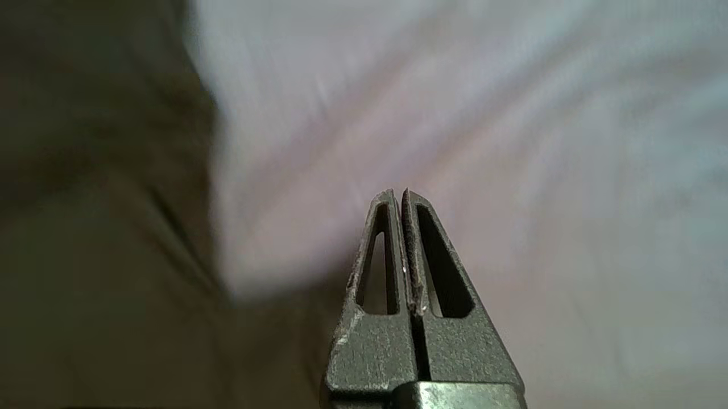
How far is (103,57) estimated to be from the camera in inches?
11.28

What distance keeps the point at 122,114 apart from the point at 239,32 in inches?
4.47

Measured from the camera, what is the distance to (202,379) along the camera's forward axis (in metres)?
0.269

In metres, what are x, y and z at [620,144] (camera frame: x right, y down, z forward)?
(0.212, -0.052, 0.300)

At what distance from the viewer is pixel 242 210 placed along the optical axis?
0.943 ft

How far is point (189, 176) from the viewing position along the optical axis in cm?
28.5

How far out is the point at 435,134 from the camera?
11.89 inches

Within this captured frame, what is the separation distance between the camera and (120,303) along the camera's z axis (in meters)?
0.272

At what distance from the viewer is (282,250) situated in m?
0.288

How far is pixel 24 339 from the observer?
0.261 m

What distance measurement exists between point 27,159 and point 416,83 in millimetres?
306

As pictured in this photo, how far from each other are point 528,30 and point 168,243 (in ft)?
1.130

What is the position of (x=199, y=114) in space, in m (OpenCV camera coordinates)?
(-0.132, -0.074, 0.289)

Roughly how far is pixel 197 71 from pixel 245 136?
2.61 inches

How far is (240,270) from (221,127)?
114 mm

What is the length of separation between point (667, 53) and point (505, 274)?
23.7 centimetres

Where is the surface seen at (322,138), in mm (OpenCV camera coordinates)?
(-35, -55, 295)

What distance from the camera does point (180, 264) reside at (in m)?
0.279
